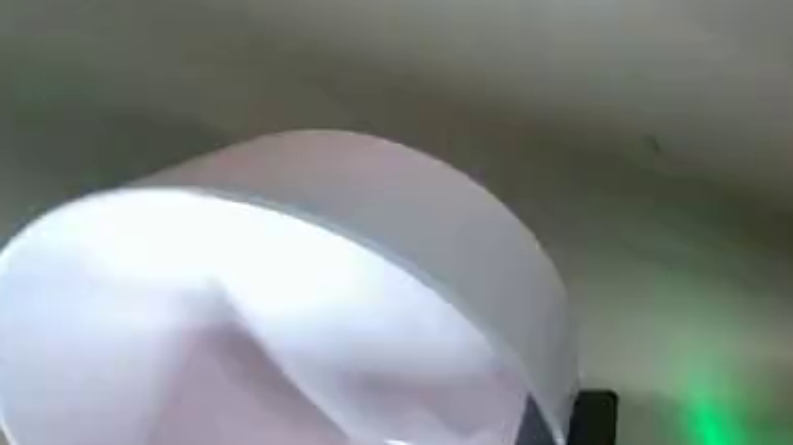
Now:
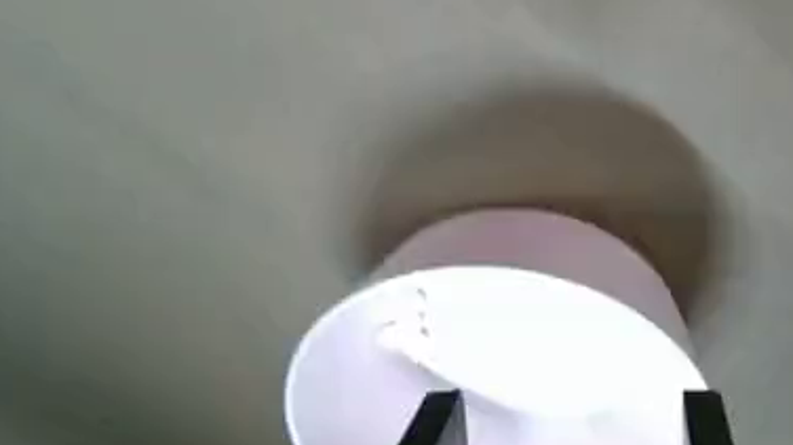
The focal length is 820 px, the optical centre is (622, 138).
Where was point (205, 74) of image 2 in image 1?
out of view
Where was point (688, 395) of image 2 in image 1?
on the gripper
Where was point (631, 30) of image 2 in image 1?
out of view
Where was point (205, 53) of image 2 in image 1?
out of view
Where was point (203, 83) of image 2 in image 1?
out of view
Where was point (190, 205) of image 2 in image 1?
out of view
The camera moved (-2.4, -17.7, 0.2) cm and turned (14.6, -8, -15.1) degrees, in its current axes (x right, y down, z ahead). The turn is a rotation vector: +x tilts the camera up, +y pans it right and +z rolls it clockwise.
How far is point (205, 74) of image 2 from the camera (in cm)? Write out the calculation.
In image 1: out of view, so can't triangulate
Depth by eye ≈ 21.9 cm
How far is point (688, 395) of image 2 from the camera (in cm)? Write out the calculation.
In image 1: it moves with the camera, so can't triangulate
Depth by eye ≈ 14.5 cm
